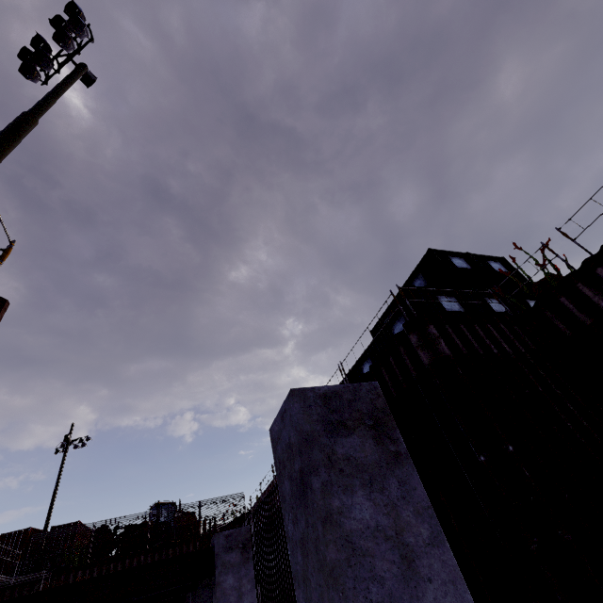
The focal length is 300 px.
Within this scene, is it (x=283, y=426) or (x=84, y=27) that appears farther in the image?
(x=84, y=27)

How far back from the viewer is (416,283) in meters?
14.2

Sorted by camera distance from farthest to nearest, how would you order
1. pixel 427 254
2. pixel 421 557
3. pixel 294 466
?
1. pixel 427 254
2. pixel 294 466
3. pixel 421 557

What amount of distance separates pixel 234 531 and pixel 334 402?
5.00 meters

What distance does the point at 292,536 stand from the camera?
1.67 metres

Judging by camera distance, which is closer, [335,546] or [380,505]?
[335,546]

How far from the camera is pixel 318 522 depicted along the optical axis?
4.48ft

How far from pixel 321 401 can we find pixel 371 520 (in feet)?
1.97

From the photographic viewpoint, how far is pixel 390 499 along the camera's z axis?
4.91 ft

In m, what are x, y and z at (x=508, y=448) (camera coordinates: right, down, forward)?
(3.77, 2.69, 5.49)

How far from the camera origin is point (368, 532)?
1370 millimetres

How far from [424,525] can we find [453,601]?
0.88ft

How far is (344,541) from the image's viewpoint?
4.33 ft

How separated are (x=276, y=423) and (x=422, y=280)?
43.8 feet

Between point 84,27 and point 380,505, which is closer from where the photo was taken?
point 380,505

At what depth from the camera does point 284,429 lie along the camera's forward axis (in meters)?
1.86

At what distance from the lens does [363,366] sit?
13.8 m

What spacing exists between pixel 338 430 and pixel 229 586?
16.5 feet

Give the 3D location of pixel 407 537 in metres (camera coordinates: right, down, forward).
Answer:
(0.49, 1.10, 1.40)

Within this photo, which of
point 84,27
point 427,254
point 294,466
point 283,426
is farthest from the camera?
point 427,254

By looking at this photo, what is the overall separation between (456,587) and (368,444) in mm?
655

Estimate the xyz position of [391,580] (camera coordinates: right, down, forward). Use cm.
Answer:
(38, 118, 127)

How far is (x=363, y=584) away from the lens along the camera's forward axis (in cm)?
124
